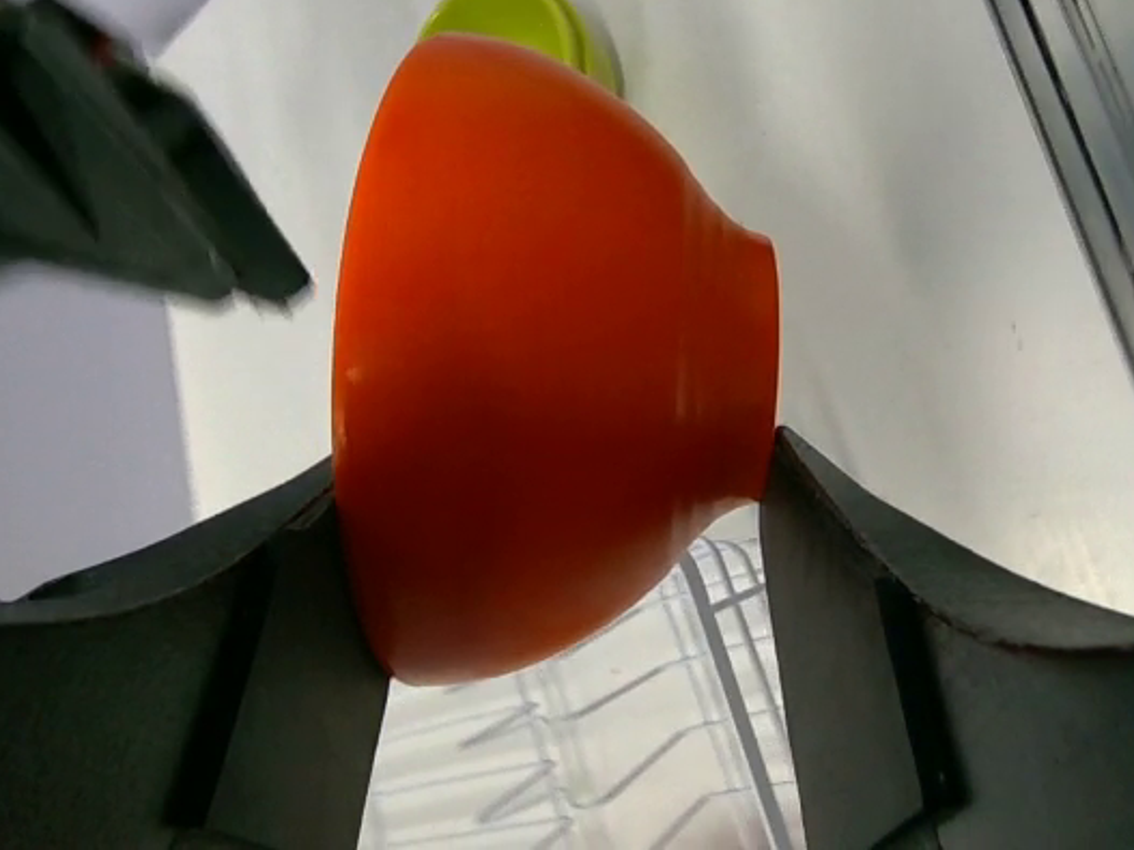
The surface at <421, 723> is 0.0 in above the work surface.
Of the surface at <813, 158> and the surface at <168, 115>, the surface at <813, 158> is lower.
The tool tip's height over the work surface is 9.9 in.
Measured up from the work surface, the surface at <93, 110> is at 11.2 in.
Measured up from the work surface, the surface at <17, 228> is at 11.5 in.
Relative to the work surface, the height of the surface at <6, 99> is 11.7 in.
